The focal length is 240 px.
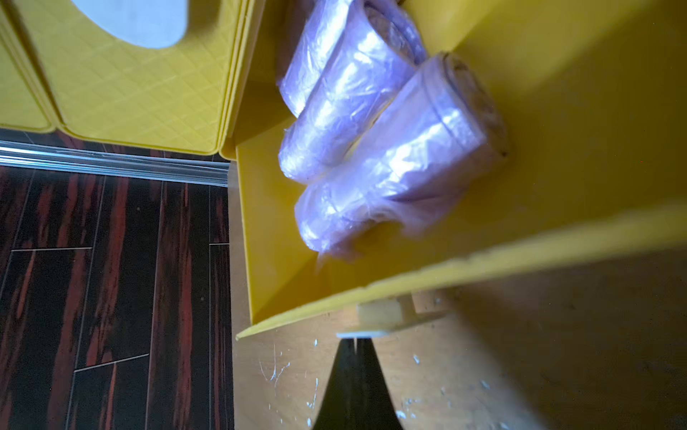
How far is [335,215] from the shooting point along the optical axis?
109 mm

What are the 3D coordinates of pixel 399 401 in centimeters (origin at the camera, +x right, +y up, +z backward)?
(2.7, -9.2, -12.6)

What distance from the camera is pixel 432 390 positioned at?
0.110 m

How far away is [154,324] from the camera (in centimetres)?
52.9

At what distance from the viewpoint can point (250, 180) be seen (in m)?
0.173

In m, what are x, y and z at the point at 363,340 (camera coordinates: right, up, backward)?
(0.006, -0.043, -0.087)

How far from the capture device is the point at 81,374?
45.3 centimetres

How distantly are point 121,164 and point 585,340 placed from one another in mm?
821

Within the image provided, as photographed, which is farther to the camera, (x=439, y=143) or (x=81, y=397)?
(x=81, y=397)

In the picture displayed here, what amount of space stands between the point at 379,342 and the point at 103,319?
640 mm

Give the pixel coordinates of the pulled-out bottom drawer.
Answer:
(482, 261)

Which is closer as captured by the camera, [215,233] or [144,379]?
[144,379]

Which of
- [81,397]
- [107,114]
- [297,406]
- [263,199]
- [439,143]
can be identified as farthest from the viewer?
[81,397]

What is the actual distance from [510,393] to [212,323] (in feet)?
2.177

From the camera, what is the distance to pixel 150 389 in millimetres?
496

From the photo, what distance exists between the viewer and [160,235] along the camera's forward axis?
0.586 m

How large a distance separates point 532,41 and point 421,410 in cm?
14.5

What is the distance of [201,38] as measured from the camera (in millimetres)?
102
